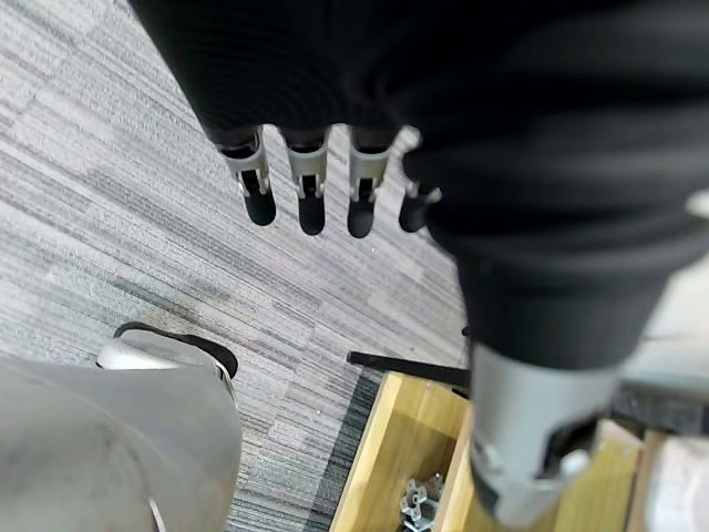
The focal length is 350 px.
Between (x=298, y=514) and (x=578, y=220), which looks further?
(x=298, y=514)

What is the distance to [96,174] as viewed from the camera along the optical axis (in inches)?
19.61

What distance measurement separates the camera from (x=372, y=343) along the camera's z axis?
0.706 meters

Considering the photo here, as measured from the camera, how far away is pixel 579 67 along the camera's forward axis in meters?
0.034

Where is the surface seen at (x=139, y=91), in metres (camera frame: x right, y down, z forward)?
(-0.344, -0.303, 0.530)

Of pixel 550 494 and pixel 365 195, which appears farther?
pixel 365 195

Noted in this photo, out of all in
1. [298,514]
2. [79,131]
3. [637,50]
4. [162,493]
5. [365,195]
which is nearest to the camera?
[637,50]

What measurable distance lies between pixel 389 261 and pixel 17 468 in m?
0.682

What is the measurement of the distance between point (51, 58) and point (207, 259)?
35.2 cm

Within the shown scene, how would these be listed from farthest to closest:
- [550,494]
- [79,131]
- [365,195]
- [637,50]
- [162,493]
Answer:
[79,131]
[365,195]
[162,493]
[550,494]
[637,50]

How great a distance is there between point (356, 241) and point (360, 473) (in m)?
0.423

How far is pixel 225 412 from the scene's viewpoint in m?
0.229

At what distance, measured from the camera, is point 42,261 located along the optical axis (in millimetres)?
465

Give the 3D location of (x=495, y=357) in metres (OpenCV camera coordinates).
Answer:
(0.023, 0.012, 0.058)

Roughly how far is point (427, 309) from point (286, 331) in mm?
328

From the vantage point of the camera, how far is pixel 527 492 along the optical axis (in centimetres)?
6.4

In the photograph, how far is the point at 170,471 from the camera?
0.128 metres

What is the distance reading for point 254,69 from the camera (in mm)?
63

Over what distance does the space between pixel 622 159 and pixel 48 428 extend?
14.1cm

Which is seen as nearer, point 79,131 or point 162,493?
point 162,493

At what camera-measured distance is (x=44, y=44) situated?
0.477 metres

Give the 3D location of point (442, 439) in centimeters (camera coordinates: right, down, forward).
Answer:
(14.8, 27.7, 62.9)

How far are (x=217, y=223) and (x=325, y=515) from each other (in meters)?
0.557
